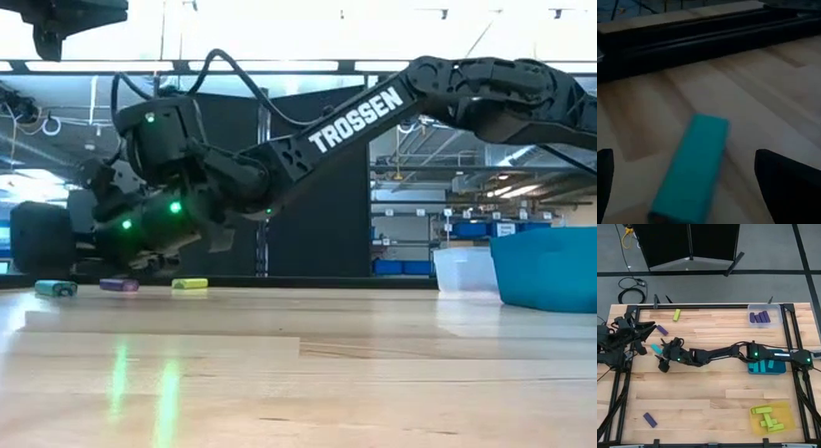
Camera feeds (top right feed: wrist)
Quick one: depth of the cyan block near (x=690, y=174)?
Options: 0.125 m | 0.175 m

0.125 m

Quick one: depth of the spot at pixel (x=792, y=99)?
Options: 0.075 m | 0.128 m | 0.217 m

0.217 m

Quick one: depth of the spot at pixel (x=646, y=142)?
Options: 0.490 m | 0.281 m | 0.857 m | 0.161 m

0.161 m

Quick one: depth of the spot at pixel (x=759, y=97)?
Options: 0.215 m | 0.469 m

0.215 m

